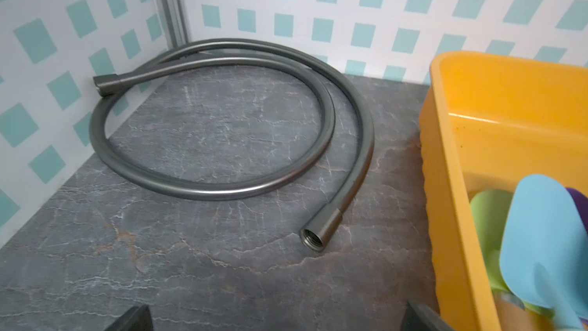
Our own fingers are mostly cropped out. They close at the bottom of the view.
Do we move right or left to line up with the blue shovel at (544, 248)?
right

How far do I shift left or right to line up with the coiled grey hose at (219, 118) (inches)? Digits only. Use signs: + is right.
-2.5

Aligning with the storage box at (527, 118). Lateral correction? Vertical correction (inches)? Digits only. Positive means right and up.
[11.1, 0.4]

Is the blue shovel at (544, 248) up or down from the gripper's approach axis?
down

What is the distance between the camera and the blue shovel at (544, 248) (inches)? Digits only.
7.3

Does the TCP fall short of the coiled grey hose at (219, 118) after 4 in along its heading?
Yes.

